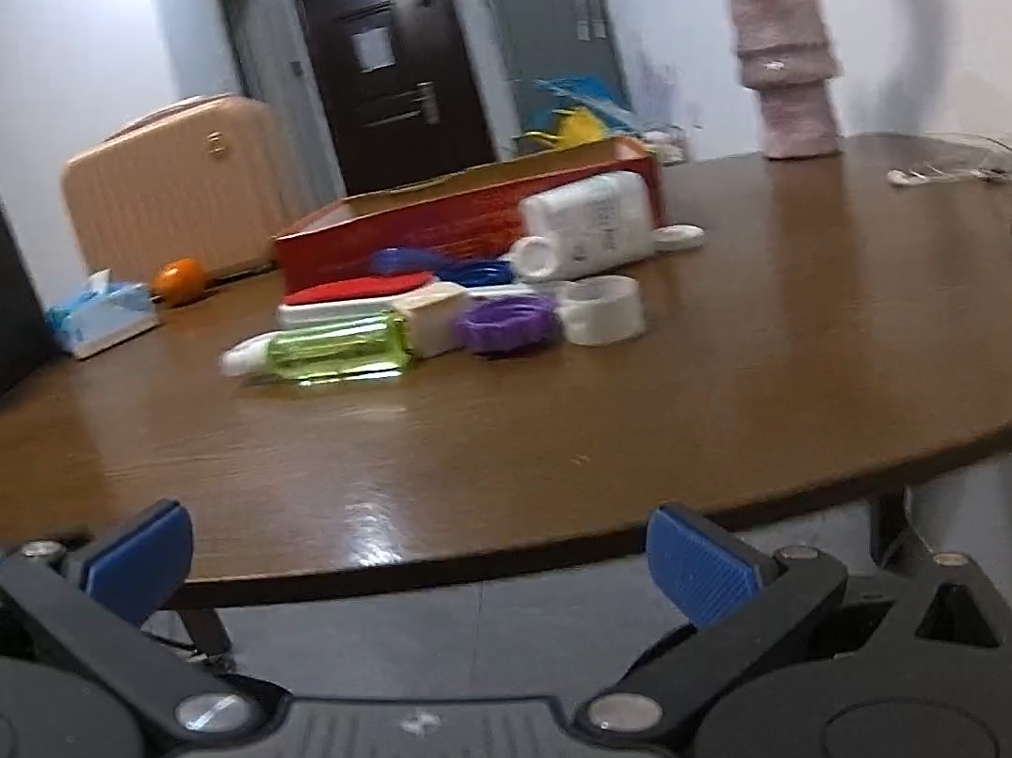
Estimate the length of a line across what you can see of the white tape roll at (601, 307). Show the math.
Physical size ≈ 4.7 cm
Opposite edges: (558, 320), (642, 301)
Apparent size = √((642 − 558)² + (320 − 301)²) = 86 px
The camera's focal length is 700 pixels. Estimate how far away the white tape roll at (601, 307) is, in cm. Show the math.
Depth = focal length × physical size / apparent size = 700 × 4.7 / 86 = 38.3 cm
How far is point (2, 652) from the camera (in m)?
0.072
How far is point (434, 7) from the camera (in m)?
4.673
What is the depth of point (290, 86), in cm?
461.7
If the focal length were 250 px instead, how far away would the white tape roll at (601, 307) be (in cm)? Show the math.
Depth = focal length × physical size / apparent size = 250 × 4.7 / 86 = 13.7 cm
